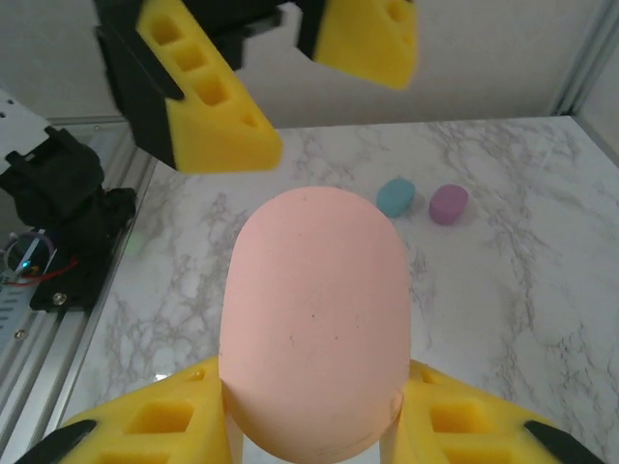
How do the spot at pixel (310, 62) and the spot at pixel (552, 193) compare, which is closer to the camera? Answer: The spot at pixel (552, 193), I think.
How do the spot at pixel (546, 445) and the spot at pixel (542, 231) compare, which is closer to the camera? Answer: The spot at pixel (546, 445), I think.
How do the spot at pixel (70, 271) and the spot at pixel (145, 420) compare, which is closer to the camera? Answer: The spot at pixel (145, 420), I think.
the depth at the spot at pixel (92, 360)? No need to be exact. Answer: The spot at pixel (92, 360) sits about 386 millimeters away.
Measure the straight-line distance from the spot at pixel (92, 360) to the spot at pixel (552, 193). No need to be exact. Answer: About 609 millimeters, straight-line.
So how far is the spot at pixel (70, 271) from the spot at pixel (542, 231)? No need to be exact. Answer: It's about 584 millimeters.
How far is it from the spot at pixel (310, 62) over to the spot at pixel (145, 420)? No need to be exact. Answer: Somewhere around 658 millimeters.
